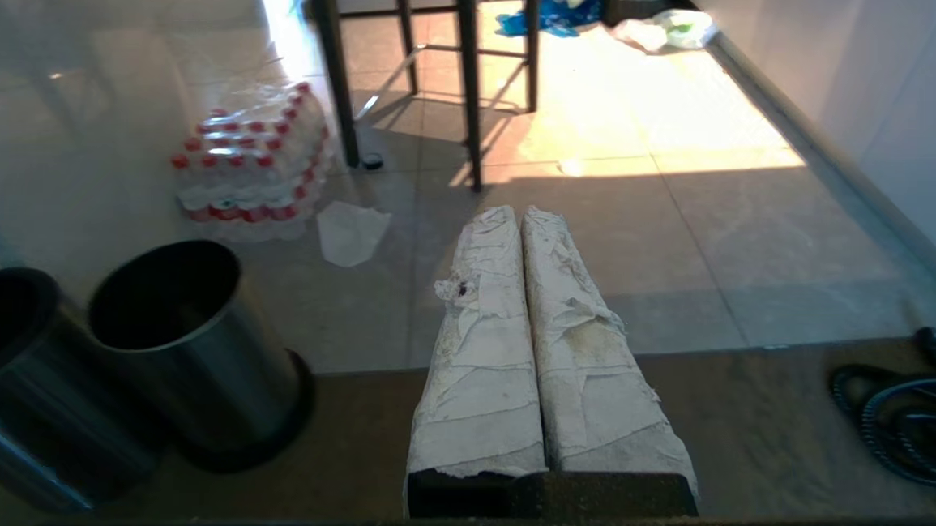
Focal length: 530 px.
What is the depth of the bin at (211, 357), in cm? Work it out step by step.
Actual span ≈ 36.0 cm
Edge pixels: (136, 259), (281, 448)
Span in the image = √((281 - 136)² + (448 - 259)²) = 238 px
Depth = focal length · actual span / span in the image = 530 · 36.0 / 238 = 80.2 cm
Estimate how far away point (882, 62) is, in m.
1.044
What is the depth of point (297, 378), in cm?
88.2
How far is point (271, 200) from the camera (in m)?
1.122
